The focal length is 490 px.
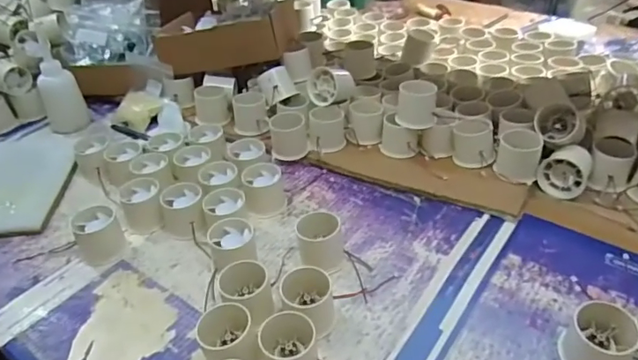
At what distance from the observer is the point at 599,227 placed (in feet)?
1.903

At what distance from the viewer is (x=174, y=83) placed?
2.738 feet

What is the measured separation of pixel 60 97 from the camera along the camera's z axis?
0.800 m

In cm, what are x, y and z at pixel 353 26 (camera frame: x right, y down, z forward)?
(7.3, -31.9, 102.2)

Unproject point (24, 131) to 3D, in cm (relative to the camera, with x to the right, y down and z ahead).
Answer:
(-49.3, -8.2, 82.1)

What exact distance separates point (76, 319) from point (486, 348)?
42.3 cm

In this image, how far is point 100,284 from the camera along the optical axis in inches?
22.07

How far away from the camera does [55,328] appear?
1.693ft

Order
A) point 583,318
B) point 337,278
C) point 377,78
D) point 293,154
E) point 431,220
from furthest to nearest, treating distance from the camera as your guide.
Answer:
point 377,78, point 293,154, point 431,220, point 337,278, point 583,318

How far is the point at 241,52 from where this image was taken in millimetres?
788

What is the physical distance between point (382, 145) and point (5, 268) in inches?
20.23

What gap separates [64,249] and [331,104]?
1.347 feet

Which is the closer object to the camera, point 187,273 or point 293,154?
point 187,273

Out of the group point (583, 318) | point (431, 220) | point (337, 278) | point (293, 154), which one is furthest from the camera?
point (293, 154)

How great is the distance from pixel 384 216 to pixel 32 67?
65.9 centimetres

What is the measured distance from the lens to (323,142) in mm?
724

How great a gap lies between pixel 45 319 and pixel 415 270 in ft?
1.326

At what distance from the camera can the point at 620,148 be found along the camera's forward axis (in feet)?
2.055

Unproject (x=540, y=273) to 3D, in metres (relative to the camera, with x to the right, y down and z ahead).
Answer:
(0.237, 0.100, 0.525)

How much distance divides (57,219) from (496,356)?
56.5cm

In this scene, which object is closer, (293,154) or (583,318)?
(583,318)

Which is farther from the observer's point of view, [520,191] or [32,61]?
[32,61]

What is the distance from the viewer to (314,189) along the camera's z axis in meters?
0.683
